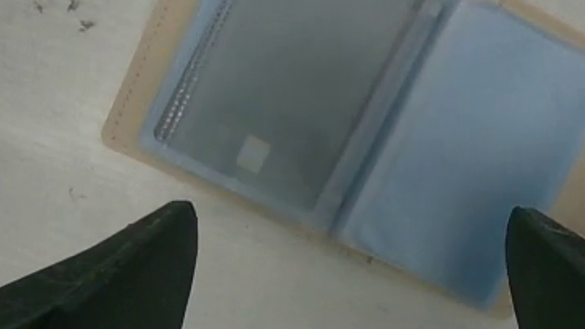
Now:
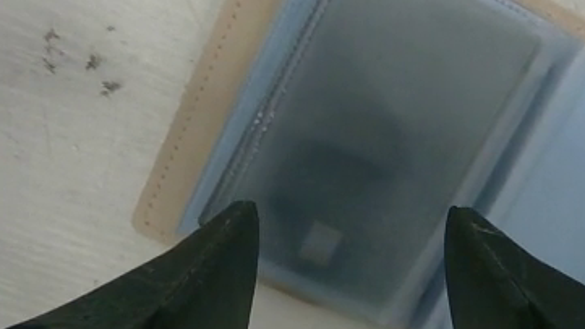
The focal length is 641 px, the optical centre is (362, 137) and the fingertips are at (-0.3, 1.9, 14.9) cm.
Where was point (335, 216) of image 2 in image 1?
[265, 132]
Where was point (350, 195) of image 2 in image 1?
[277, 113]
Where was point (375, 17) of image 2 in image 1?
out of view
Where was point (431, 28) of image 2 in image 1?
out of view
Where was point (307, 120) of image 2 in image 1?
[241, 53]
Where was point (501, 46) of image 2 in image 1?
out of view
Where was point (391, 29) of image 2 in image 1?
out of view
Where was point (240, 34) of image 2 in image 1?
out of view
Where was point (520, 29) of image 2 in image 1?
out of view
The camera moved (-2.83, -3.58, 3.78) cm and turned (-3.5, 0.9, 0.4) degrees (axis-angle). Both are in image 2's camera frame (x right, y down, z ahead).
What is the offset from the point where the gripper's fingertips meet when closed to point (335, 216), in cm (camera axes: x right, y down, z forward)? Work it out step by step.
Match in image 1: (265, 132)
Lens distortion: small
Without the rotation = (265, 132) rotated by (3.5, -0.9, -0.4) degrees = (254, 93)
Disparity in y = 93 - 216 = -123 px
Pixels from centre = 93 - 137 = -44 px
Depth = (focal length × move down - pixels from centre × move ahead) / disparity = (641 × (-3.58) - (-44) × 3.78) / (-123) = (-2294.78 - (-166.32)) / (-123) = -2128.46 / (-123) = 17.3 cm
Right of the camera = (x - centre x) × depth / focal length = (335 - 362) × 17.3 / 641 = -0.7 cm
Down from the camera = (y - centre y) × depth / focal length = (216 - 137) × 17.3 / 641 = 2.1 cm
Offset = (right, down, depth) - fingertips = (-0.7, 2.1, 17.3) - (-0.3, 1.9, 14.9) = (-0.4, 0.2, 2.4) cm
Is that point where the fingertips would close? no
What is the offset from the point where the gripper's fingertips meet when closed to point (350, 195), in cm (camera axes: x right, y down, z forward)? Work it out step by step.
Match in image 1: (277, 113)
Lens distortion: small
Without the rotation = (277, 113) rotated by (3.5, -0.9, -0.4) degrees = (266, 74)
Disparity in y = 74 - 195 = -121 px
Pixels from centre = 74 - 137 = -63 px
Depth = (focal length × move down - pixels from centre × move ahead) / disparity = (641 × (-3.58) - (-63) × 3.78) / (-121) = (-2294.78 - (-238.14)) / (-121) = -2056.64 / (-121) = 17.0 cm
Right of the camera = (x - centre x) × depth / focal length = (350 - 362) × 17.0 / 641 = -0.3 cm
Down from the camera = (y - centre y) × depth / focal length = (195 - 137) × 17.0 / 641 = 1.5 cm
Offset = (right, down, depth) - fingertips = (-0.3, 1.5, 17.0) - (-0.3, 1.9, 14.9) = (0.0, -0.4, 2.1) cm
Is that point where the fingertips would close? no
